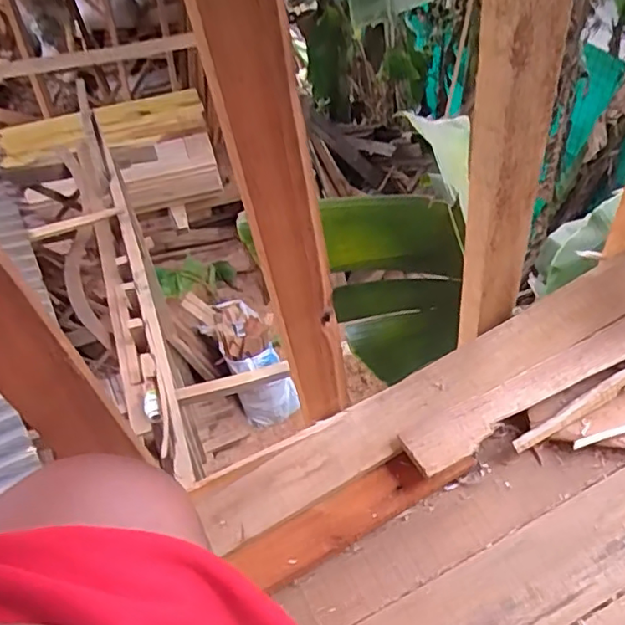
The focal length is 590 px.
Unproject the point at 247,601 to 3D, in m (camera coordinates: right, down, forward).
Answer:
(-0.042, 0.192, 0.373)

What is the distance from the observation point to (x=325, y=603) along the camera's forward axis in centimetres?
50.2

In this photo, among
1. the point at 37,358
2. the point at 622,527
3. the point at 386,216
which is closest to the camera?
the point at 37,358

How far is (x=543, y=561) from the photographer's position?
19.44 inches

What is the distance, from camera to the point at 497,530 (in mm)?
520

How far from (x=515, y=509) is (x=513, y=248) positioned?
0.251 m

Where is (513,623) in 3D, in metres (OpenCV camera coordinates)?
(0.173, 0.269, 0.465)

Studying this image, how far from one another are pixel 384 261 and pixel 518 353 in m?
0.373

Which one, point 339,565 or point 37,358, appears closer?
point 37,358

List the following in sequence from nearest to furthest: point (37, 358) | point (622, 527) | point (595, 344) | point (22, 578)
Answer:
point (22, 578), point (37, 358), point (622, 527), point (595, 344)

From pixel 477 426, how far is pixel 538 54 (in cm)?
30.3

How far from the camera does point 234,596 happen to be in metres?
0.369

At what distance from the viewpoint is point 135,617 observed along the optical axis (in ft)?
1.049

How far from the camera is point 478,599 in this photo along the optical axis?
18.97 inches

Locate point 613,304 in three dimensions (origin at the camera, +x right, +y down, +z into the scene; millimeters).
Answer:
(318, -7, 598)

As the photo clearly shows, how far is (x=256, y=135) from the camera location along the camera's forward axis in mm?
394

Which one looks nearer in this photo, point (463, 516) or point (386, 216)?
point (463, 516)

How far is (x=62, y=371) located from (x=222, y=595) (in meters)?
0.194

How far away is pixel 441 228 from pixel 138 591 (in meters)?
0.633

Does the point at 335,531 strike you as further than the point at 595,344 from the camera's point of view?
No

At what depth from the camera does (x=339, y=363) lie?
0.556 m

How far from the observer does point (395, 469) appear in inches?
21.21

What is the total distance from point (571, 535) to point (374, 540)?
0.602 feet
